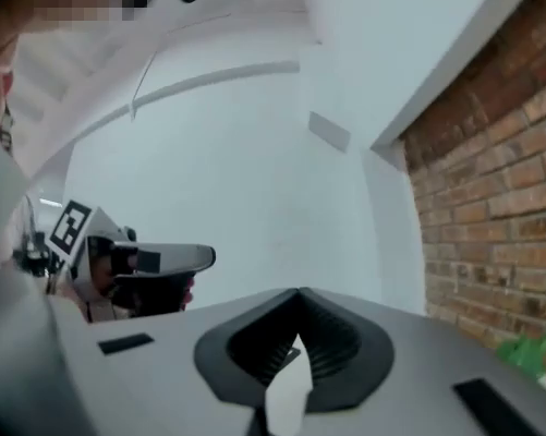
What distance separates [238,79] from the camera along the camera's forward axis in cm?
86.0

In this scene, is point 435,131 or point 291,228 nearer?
point 435,131

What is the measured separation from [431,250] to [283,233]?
607 millimetres

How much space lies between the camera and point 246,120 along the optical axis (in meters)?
0.816

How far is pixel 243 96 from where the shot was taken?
2.750ft

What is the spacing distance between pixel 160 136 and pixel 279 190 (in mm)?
827

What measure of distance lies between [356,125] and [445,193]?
1.485 feet

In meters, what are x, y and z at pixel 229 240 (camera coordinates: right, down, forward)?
(-0.200, 0.103, 0.750)

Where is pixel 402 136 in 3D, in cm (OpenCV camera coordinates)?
(53.7, -33.8, 51.1)

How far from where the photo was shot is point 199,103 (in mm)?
866

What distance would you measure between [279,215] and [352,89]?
2.214 ft

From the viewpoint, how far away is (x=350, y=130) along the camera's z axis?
597 mm

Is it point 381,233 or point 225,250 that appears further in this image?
point 225,250

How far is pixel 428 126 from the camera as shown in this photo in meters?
0.361

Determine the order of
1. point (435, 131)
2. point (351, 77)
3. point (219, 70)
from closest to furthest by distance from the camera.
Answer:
1. point (435, 131)
2. point (351, 77)
3. point (219, 70)

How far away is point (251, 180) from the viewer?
2.543ft

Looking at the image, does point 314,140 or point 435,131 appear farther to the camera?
point 314,140

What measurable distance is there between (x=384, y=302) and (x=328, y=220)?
16.30 inches

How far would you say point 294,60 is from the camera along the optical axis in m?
0.774

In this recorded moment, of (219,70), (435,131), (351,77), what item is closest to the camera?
(435,131)

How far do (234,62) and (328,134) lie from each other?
2.719 feet

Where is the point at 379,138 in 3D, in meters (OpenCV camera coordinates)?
(0.402, -0.301, 0.502)

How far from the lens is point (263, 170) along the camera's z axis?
77.5 cm
